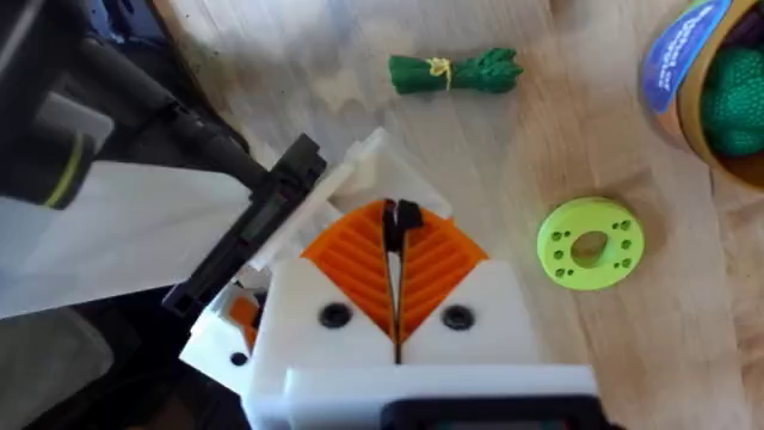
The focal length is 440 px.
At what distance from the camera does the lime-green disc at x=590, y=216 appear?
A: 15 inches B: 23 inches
A
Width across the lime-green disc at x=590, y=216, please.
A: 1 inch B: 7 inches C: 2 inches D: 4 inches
D
